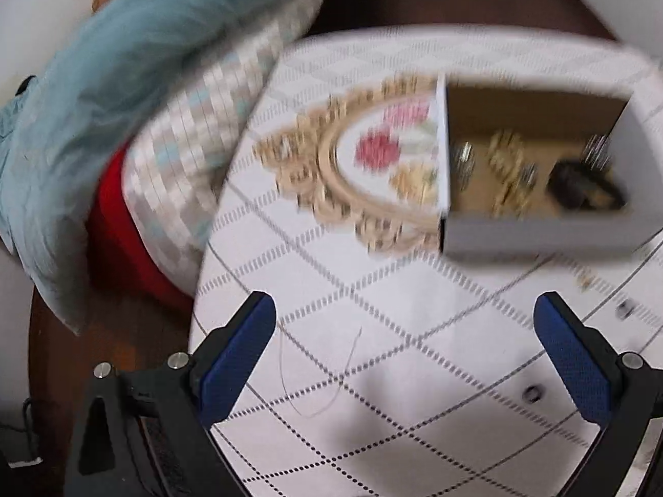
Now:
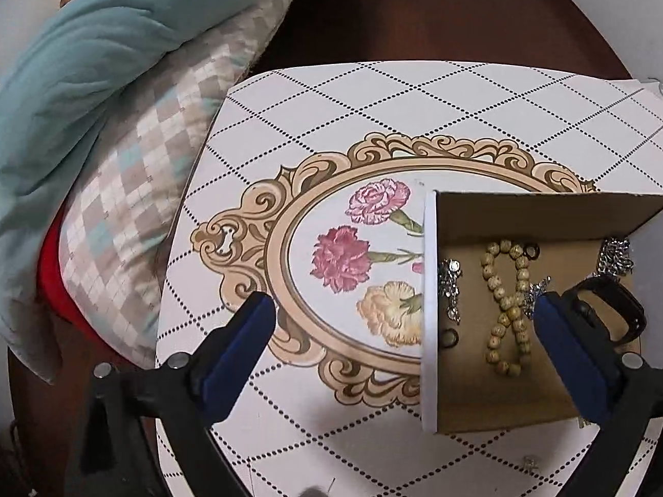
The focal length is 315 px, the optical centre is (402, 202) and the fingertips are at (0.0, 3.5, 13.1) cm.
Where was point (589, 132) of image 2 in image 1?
[581, 76]
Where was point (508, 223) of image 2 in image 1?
[505, 119]
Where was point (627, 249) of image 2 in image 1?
[605, 146]
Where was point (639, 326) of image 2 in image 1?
[623, 203]
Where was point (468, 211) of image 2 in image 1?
[472, 104]
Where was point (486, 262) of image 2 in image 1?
[489, 149]
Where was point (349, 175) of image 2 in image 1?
[383, 100]
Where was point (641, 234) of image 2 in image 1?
[618, 134]
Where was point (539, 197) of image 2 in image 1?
[526, 93]
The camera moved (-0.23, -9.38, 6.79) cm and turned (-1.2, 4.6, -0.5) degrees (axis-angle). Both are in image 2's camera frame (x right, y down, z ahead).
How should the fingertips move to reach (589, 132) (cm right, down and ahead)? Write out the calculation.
In image 1: (581, 76)
Lens distortion: too large to triangulate
Depth by eye: about 27.2 cm
Right of the camera: about 18.8 cm
Down from the camera: about -7.0 cm
Offset = (right, down, depth) - fingertips = (18.8, -7.0, 27.2) - (0.0, 3.5, 13.1) = (18.8, -10.5, 14.1) cm
Would closing now pinch that exact spot? no
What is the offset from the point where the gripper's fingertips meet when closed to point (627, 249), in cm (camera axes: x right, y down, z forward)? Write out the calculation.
In image 1: (605, 146)
Lens distortion: too large to triangulate
Depth by eye: about 20.5 cm
Right of the camera: about 18.1 cm
Down from the camera: about 3.8 cm
Offset = (right, down, depth) - fingertips = (18.1, 3.8, 20.5) - (0.0, 3.5, 13.1) = (18.1, 0.3, 7.4) cm
Would closing now pinch that exact spot? no
